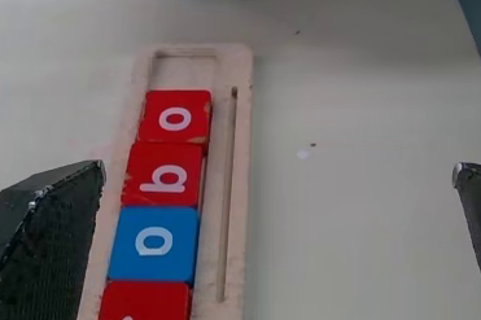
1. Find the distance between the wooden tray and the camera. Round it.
25 cm
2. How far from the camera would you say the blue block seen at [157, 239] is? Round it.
19 cm
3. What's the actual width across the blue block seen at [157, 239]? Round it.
3 cm
